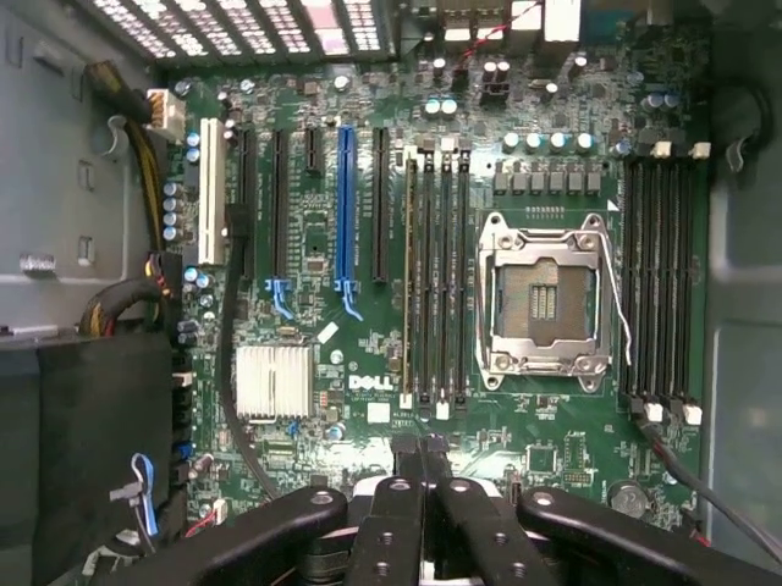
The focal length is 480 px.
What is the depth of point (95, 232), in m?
0.252
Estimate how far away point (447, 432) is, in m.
0.288
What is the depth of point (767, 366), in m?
0.227
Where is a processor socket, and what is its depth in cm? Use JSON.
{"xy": [541, 287], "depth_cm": 28.0}
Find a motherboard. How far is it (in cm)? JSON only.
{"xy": [477, 255], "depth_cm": 28.2}
